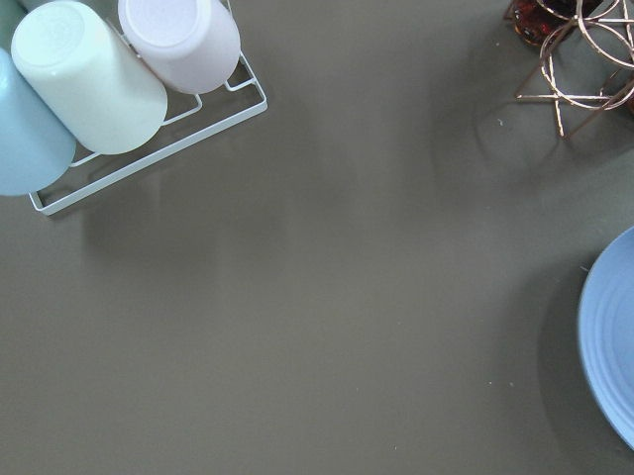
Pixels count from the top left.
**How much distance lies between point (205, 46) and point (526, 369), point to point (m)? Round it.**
Approximately 0.36 meters.

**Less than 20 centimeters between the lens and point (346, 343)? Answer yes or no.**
No.

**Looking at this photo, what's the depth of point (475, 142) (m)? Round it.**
Approximately 0.44 meters.

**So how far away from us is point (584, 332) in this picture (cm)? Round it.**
Approximately 38 centimeters.

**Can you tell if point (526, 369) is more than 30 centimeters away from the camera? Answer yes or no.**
Yes.

